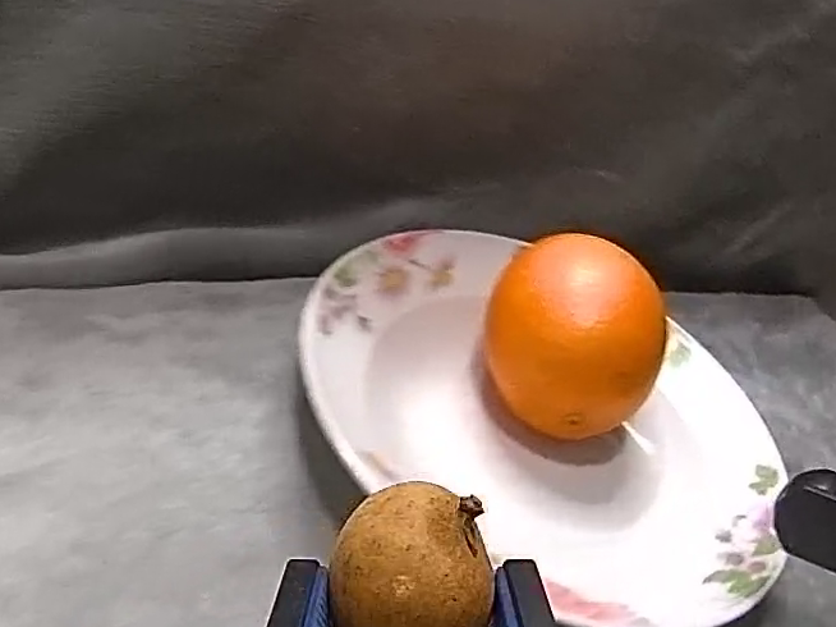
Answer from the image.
Operator: If the camera were pointing due north, would the large orange located at (x=574, y=333) be west or east of the round brown fruit located at (x=413, y=582)?
Robot: east
Operator: With one ping from a sonar on the camera, would it pick up the echo off the large orange located at (x=574, y=333) before the one off the round brown fruit located at (x=413, y=582)?
Robot: no
Operator: Which side of the round brown fruit located at (x=413, y=582), right or left from the camera's view, is farther from the large orange located at (x=574, y=333) for a hand to reach in?
Robot: left
